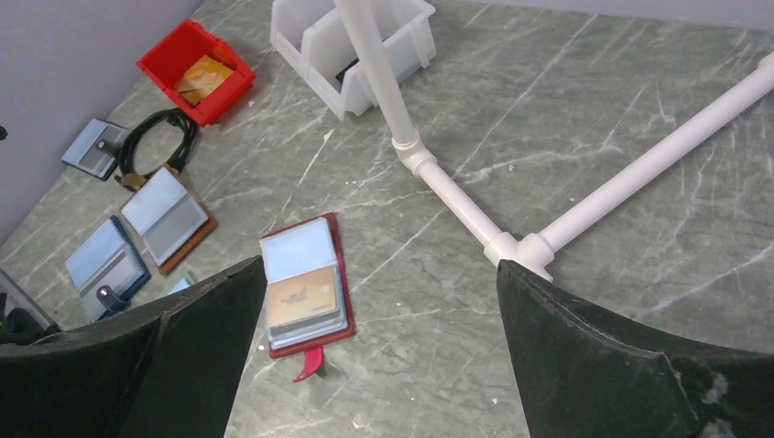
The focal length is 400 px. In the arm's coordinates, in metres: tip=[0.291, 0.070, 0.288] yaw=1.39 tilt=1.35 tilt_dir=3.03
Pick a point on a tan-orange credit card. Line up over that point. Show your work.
Tan-orange credit card: at (302, 296)
Spot straight below the gripper: (475, 359)
Gap right in the image ≈ -0.189 m
Gap up in the image ≈ 0.075 m
Image right, in the arm's axes = (cos(yaw), sin(yaw)) = (cos(1.39), sin(1.39)) = (0.180, 0.984)
Image up, in the arm's axes = (-sin(yaw), cos(yaw)) = (-0.984, 0.180)
Move = gap right * image right + gap up * image up = -0.189 * (0.180, 0.984) + 0.075 * (-0.984, 0.180) = (-0.108, -0.172) m
Target = tip + move = (0.291, 0.070) + (-0.108, -0.172) = (0.183, -0.102) m
Distance to move = sqrt((-0.108)^2 + (-0.172)^2) = 0.203 m
Lined up already (within 0.02 m)? 0.203 >= 0.02, so no
